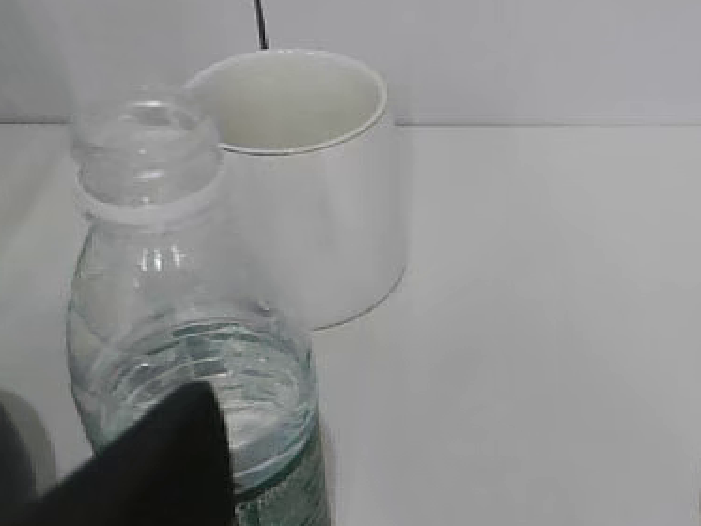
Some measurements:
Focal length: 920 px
- what's the side-to-side gap from the fingers to the white mug seen at (301, 115)
[millimeters]
- 69 millimeters left
- Ignoring left-right and up-down, how far ahead of the fingers along the tool axis is the white mug seen at (301, 115)? [millimeters]
- about 291 millimeters
